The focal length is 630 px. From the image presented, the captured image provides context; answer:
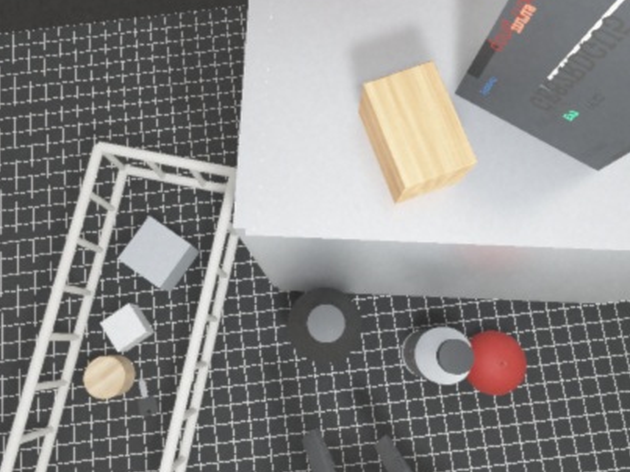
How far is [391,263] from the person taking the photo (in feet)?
1.403

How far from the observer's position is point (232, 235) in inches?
27.66

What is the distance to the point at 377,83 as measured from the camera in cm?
30.5

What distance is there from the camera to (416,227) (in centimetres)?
33.5

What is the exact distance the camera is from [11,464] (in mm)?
582

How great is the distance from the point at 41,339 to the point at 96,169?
0.564 feet

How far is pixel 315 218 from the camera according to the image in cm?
33.5

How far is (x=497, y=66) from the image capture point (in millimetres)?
297

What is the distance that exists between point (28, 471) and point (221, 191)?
0.358 metres

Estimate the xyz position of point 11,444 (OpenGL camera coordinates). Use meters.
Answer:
(-0.277, -0.189, -0.582)

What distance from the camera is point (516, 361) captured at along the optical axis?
639 millimetres

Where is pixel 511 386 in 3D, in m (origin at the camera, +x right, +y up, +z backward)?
(0.196, -0.149, -0.643)
